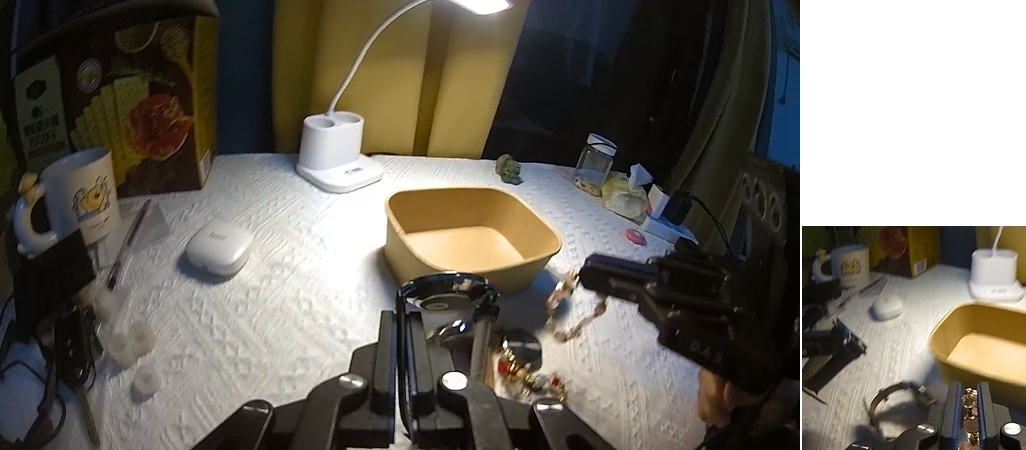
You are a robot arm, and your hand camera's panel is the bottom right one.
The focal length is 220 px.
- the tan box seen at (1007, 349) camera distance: 264 mm
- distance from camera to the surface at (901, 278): 498 mm
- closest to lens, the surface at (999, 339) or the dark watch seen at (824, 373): the dark watch seen at (824, 373)
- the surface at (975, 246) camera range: 489 mm
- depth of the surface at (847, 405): 246 mm
